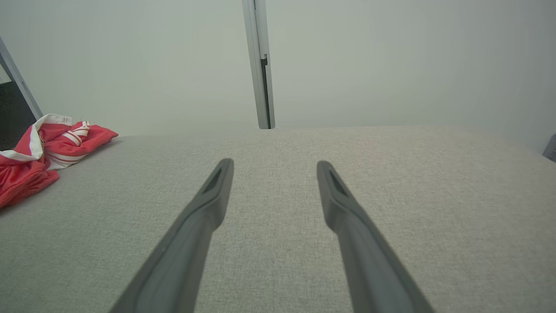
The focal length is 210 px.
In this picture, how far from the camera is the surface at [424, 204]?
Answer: 0.244m.
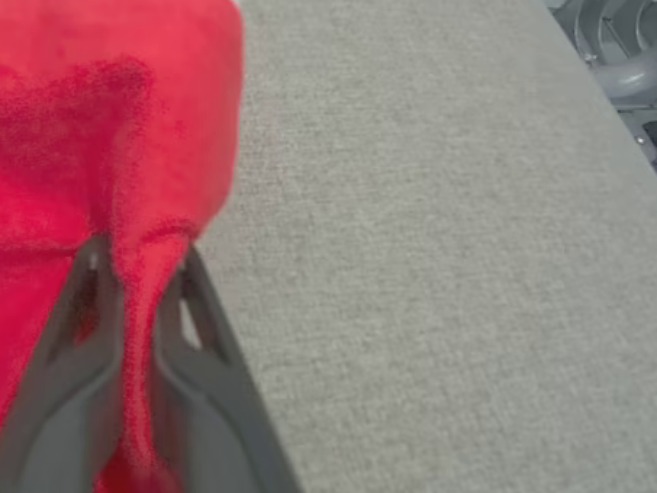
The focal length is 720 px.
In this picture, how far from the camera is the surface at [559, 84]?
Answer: 0.293m.
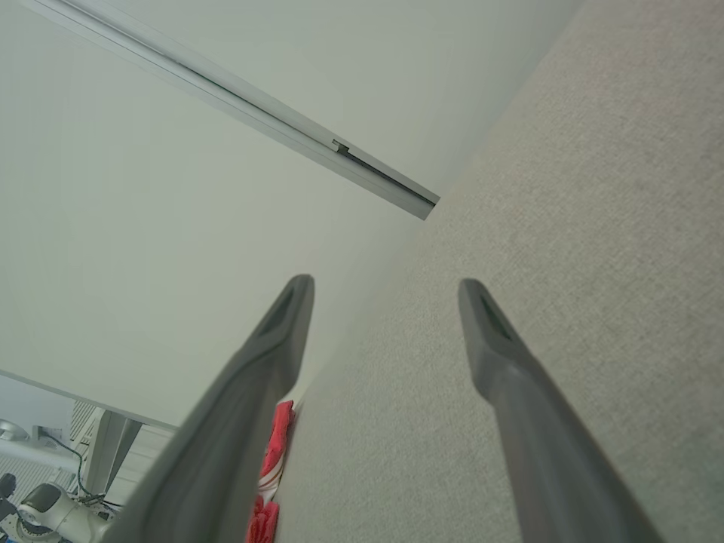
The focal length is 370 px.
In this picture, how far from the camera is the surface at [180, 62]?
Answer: 0.650m.
